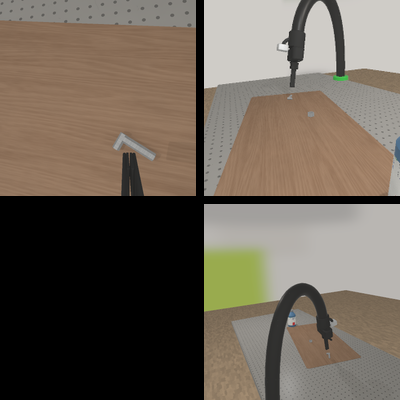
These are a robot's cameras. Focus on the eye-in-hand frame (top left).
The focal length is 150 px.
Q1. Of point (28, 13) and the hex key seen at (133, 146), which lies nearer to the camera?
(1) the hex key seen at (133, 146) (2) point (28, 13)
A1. (1)

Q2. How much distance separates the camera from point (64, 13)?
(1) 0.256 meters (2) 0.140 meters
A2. (1)

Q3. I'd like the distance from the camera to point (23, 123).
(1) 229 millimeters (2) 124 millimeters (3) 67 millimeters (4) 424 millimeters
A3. (1)

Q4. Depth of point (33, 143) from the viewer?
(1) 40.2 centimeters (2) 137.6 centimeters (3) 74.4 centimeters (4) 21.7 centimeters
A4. (4)

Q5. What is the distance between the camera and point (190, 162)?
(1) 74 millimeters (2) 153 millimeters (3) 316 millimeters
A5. (2)

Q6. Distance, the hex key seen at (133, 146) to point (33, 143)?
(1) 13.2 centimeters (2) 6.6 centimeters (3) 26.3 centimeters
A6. (1)

